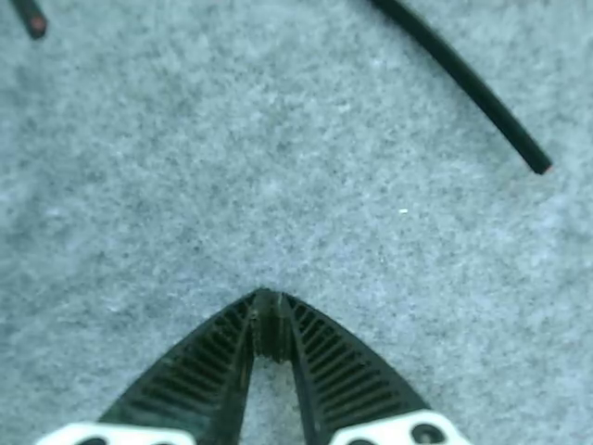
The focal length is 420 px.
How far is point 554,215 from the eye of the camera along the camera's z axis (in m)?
0.12

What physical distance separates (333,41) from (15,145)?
0.283 ft

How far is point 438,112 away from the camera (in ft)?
0.36

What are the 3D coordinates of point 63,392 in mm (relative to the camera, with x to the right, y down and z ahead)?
(-70, 49, 121)

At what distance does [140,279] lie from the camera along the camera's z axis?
0.380ft

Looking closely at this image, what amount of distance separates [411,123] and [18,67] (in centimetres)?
10.2

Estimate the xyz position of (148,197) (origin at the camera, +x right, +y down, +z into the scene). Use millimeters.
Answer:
(-42, -7, 112)

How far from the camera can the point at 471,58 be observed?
4.28 inches

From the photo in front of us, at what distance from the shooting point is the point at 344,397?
85 millimetres

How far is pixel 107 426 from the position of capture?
74mm

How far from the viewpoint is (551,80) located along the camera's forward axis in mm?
110

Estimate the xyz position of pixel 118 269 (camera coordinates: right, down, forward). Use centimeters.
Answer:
(-5.2, 1.3, 11.5)

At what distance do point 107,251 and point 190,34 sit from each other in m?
0.06

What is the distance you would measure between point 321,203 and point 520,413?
87 mm

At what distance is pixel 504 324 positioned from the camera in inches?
4.75

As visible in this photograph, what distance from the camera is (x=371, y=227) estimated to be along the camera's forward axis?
0.377ft

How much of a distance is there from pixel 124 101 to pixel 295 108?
0.143 feet

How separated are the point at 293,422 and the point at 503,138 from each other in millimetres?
100
